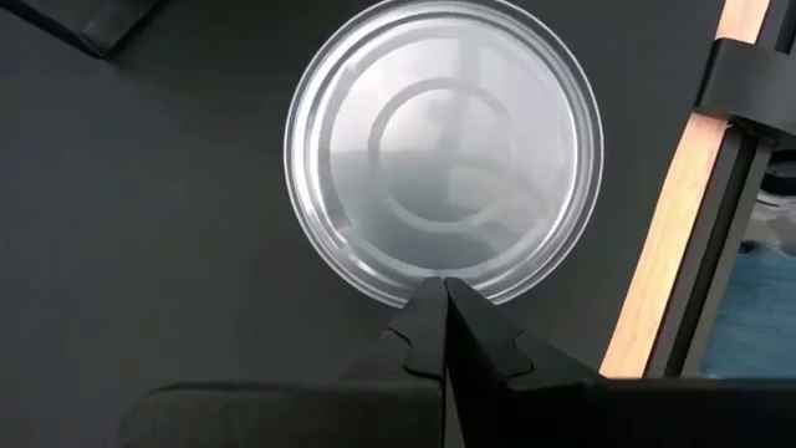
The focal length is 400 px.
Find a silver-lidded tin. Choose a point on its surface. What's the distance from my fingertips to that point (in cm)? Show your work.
Where the fingertips would meet: at (439, 298), depth ≈ 11.0 cm
Silver-lidded tin: at (443, 148), depth ≈ 13.1 cm
Ahead = object depth - fingertip depth = 13.1 - 11.0 = 2.1 cm
Right of the fingertips ≈ 0.3 cm
Down from the fingertips ≈ -4.5 cm
Straight-line distance = √(ahead² + right² + down²) = √(2.1² + 0.3² + (-4.5)²) = 5.0 cm
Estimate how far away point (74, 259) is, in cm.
13.6
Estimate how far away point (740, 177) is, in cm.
14.4
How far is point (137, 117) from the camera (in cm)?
13.4
